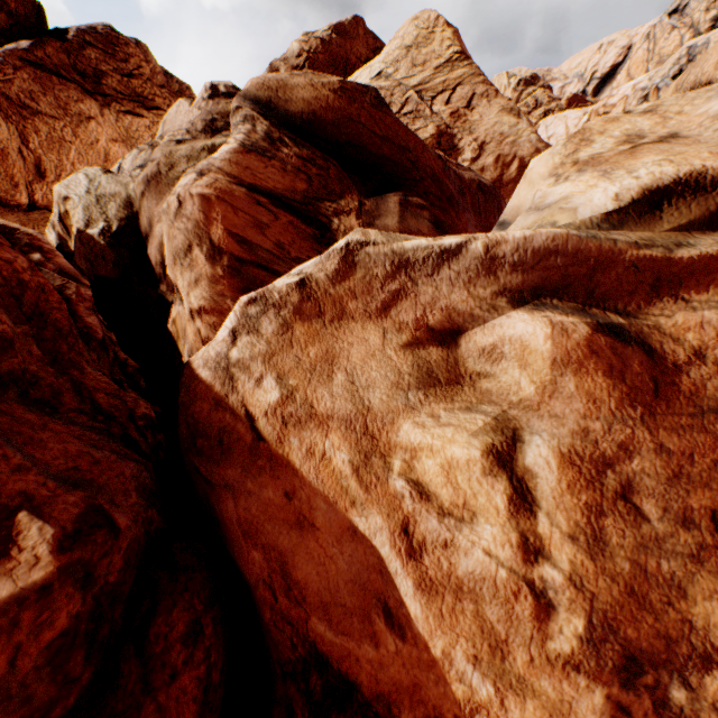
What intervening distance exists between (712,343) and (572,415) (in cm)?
165

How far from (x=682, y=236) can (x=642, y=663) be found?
4689 mm

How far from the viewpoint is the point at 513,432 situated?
4.25m

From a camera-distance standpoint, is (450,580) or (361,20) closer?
(450,580)

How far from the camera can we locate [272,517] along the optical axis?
480 cm

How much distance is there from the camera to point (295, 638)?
4.68 metres

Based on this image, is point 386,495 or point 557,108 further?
point 557,108

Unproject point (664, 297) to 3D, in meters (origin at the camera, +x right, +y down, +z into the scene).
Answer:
(3.41, -0.68, 4.01)

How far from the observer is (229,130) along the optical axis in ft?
39.9

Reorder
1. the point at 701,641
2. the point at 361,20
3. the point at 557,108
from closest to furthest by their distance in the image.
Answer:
the point at 701,641 → the point at 361,20 → the point at 557,108

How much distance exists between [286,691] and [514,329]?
539cm

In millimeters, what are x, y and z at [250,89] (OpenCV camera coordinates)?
(-3065, -7639, 10164)

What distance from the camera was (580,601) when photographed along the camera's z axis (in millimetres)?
3867

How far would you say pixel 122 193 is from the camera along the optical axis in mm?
11320

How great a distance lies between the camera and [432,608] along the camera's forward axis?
4.26m

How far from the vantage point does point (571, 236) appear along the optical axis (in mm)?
4152

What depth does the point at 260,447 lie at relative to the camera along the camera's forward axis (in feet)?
16.3

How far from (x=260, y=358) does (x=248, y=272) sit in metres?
3.27

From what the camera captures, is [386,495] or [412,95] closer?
[386,495]

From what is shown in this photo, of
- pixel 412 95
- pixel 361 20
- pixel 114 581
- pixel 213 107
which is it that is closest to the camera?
pixel 114 581

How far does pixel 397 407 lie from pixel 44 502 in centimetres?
384

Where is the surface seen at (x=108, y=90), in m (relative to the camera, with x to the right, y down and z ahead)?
(-19.00, -20.36, 27.20)

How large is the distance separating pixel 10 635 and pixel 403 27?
5263 centimetres
